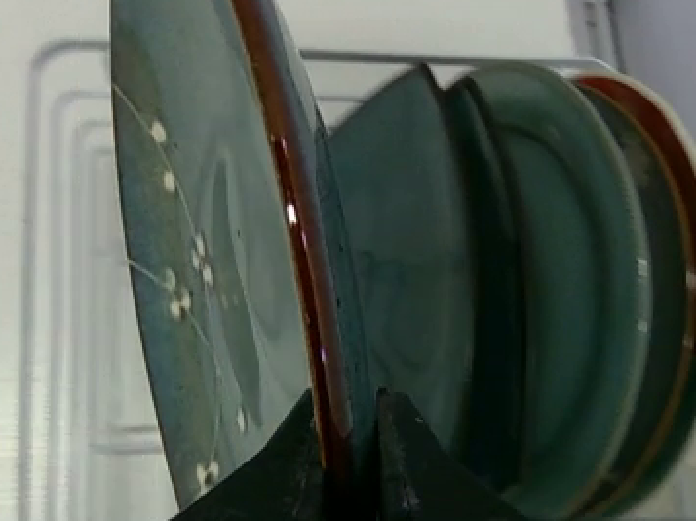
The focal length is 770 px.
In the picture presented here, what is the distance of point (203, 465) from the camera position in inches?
9.16

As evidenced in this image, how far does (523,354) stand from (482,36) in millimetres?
334

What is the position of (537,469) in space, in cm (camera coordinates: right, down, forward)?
(7.4, 8.2, 29.7)

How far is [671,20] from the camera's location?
0.562m

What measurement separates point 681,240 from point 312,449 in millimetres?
219

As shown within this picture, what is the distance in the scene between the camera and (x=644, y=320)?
266mm

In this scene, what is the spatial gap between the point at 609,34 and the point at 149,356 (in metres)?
0.472

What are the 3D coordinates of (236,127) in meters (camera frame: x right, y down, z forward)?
(-0.027, -0.032, 0.190)

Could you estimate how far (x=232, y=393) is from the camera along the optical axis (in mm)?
218

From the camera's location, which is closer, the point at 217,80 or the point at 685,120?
the point at 217,80

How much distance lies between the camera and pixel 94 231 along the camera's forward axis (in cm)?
45.9

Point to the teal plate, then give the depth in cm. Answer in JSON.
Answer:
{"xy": [195, 203], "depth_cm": 22.0}

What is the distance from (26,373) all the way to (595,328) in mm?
311

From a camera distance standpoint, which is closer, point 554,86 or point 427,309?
point 427,309

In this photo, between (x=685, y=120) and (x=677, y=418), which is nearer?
(x=677, y=418)

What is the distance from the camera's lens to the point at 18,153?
0.464m

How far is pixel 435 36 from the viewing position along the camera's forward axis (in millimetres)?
540

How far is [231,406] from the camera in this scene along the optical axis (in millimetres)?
219
